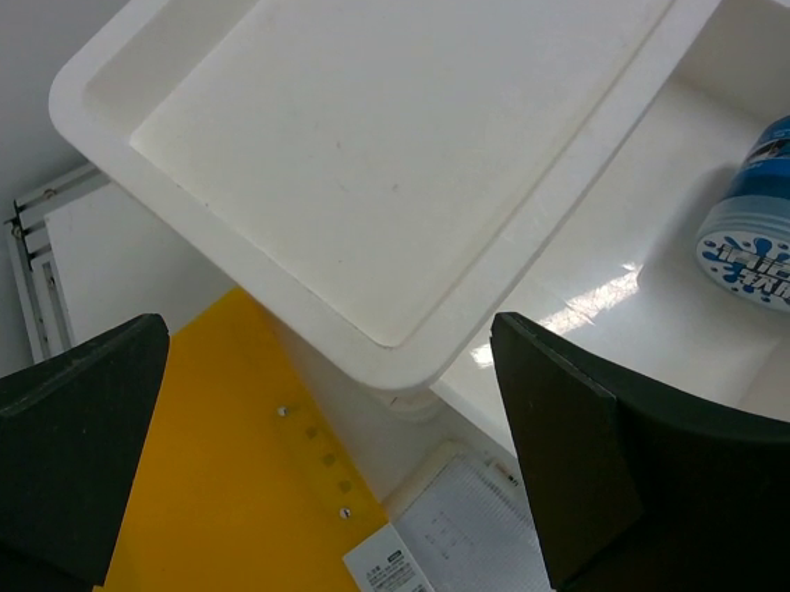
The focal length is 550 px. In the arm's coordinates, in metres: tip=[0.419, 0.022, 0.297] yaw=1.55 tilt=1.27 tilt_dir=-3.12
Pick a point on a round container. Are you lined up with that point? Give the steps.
Round container: pixel (744, 233)
Spot straight below the gripper: (350, 357)
Gap right in the image ≈ 0.161 m
Gap up in the image ≈ 0.055 m
Image right, in the arm's axes = (cos(yaw), sin(yaw)) = (cos(1.55), sin(1.55)) = (0.021, 1.000)
Image up, in the arm's axes = (-sin(yaw), cos(yaw)) = (-1.000, 0.021)
Move = gap right · image right + gap up · image up = 0.161 · (0.021, 1.000) + 0.055 · (-1.000, 0.021) = (-0.052, 0.162) m
New position = tip + move = (0.419, 0.022) + (-0.052, 0.162) = (0.367, 0.184) m
Distance to move = √((-0.052)² + 0.162²) = 0.170 m
Lined up (within 0.02 m)? 0.170 ≥ 0.02, so no
